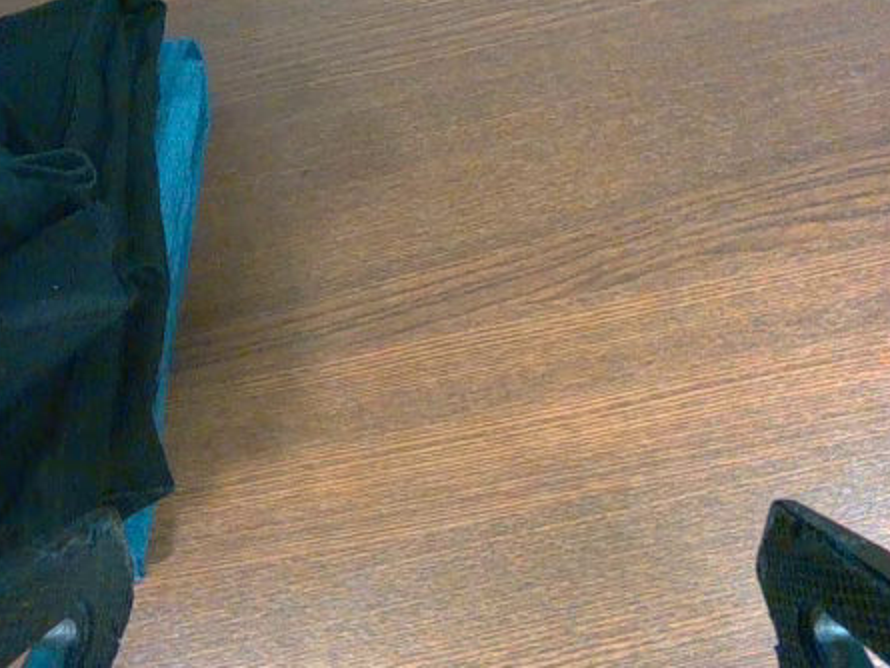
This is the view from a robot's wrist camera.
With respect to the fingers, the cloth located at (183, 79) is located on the left.
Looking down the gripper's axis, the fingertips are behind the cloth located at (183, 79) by 329 millimetres.
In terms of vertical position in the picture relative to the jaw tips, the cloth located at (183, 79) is further up.
